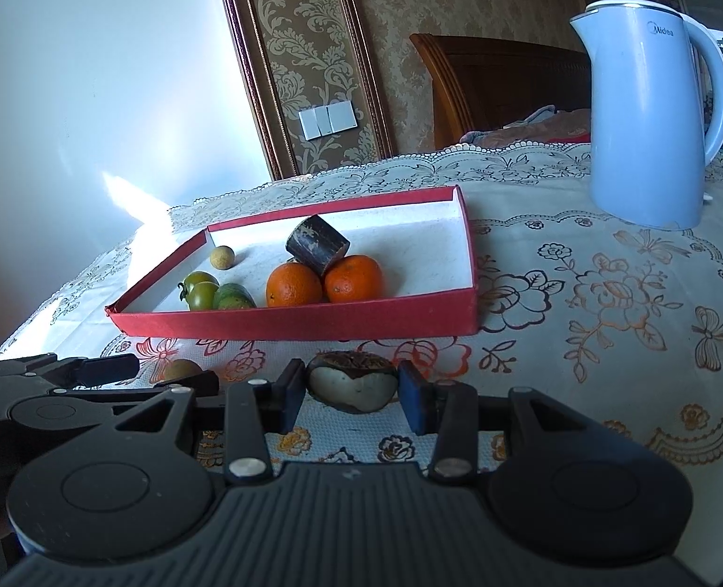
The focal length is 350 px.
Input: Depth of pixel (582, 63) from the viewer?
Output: 153.6 cm.
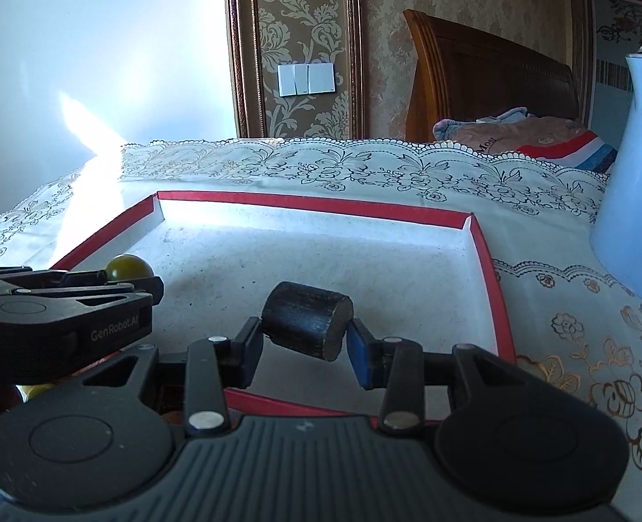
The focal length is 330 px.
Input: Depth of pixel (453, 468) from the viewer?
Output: 4.4 cm.
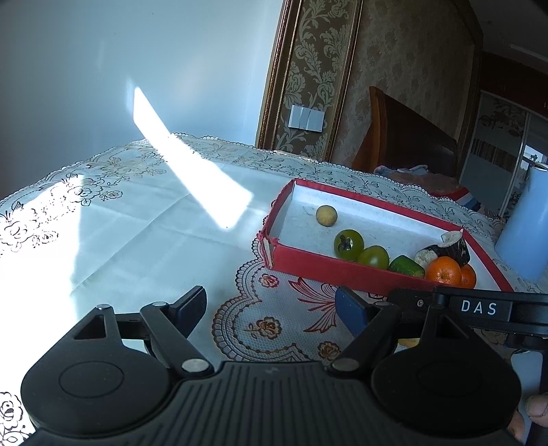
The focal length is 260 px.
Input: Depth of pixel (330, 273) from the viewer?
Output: 21.8 cm.
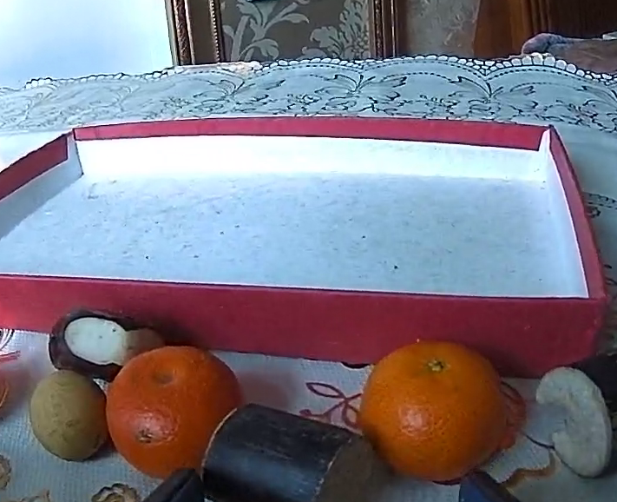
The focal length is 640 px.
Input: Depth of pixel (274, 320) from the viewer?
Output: 22.4 cm.
